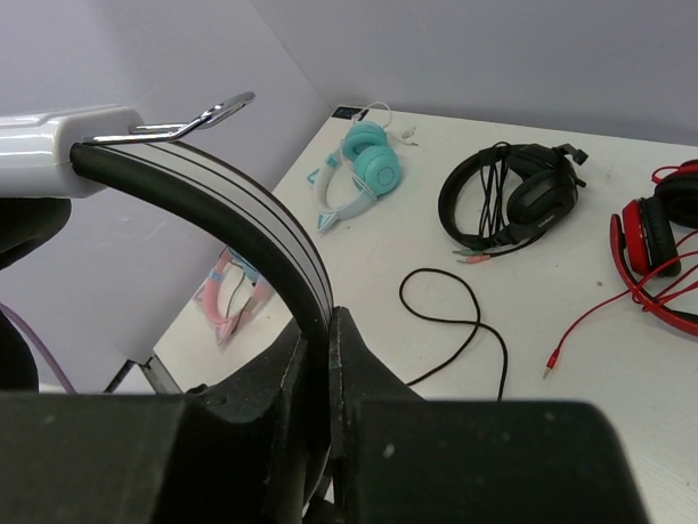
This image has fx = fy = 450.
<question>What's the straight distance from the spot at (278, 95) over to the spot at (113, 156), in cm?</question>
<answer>Approx. 97.2 centimeters</answer>
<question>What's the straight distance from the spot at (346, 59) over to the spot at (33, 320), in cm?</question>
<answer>Approx. 77.3 centimeters</answer>
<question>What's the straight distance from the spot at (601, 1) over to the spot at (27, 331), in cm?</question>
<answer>Approx. 101.3 centimeters</answer>
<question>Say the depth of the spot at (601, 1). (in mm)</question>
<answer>Approx. 484 millimeters</answer>
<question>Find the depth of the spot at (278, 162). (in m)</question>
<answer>Approx. 1.047 meters</answer>
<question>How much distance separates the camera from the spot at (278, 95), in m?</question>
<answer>Approx. 0.991 meters</answer>
